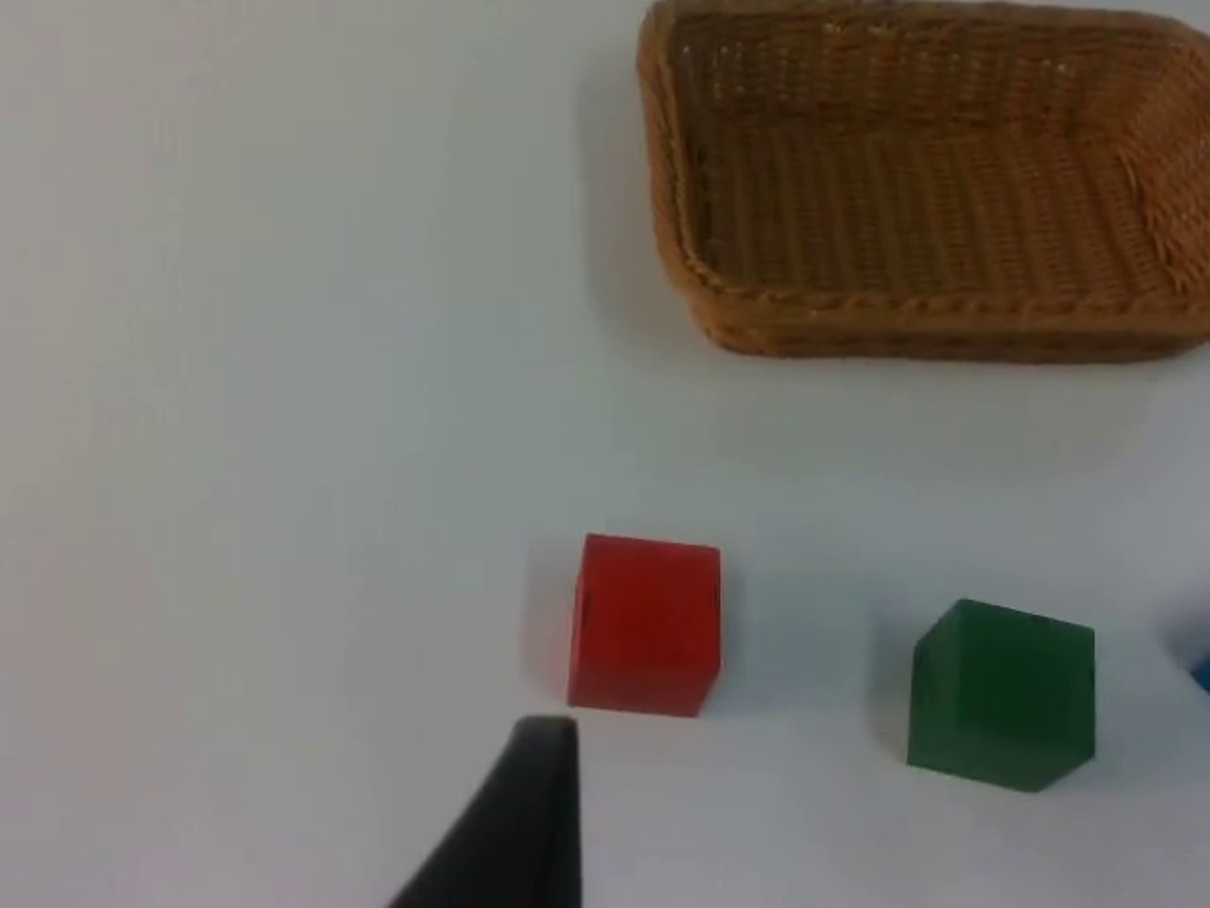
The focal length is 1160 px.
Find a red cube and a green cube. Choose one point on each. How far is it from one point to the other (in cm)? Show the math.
Red cube: pixel (645, 623), depth ≈ 40.1 cm
Green cube: pixel (1002, 693), depth ≈ 40.5 cm
Difference across the image ≈ 12.6 cm
Depth difference = 40.5 - 40.1 = 0.4 cm
Straight-line distance = sqrt(difference across the image^2 + depth difference^2) = sqrt(12.6^2 + 0.4^2) = 12.6 cm
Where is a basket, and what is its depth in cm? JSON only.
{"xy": [910, 328], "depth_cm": 47.0}
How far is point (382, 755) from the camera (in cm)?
41.6
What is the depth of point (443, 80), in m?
0.59
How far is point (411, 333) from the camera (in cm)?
51.1
